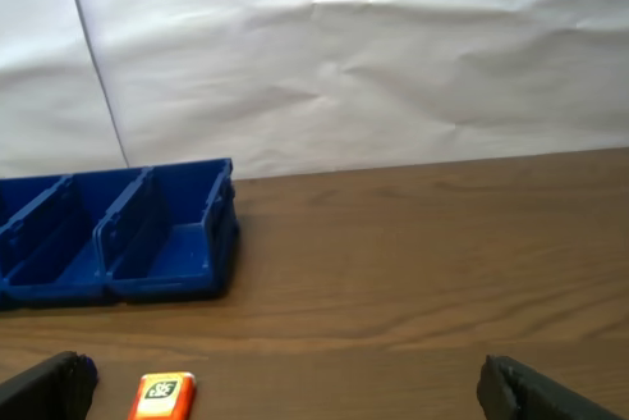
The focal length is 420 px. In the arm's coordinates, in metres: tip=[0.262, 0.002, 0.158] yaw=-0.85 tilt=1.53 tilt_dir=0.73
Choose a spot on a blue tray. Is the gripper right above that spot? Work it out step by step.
Blue tray: pixel (100, 236)
Where the gripper would land: below the picture
Offset right in the picture ~ -0.183 m
Offset up in the picture ~ 0.236 m
Picture right, in the arm's axes = (cos(yaw), sin(yaw)) = (cos(-0.85), sin(-0.85)) = (0.660, -0.751)
Picture up, in the arm's axes = (-sin(yaw), cos(yaw)) = (0.751, 0.660)
Move = offset right * picture right + offset up * picture up = -0.183 * (0.660, -0.751) + 0.236 * (0.751, 0.660) = (0.056, 0.293) m
New position = tip + move = (0.262, 0.002) + (0.056, 0.293) = (0.318, 0.295) m
Distance to move = sqrt(0.056**2 + 0.293**2) = 0.298 m
Lined up (within 0.02 m)? 0.298 >= 0.02, so no
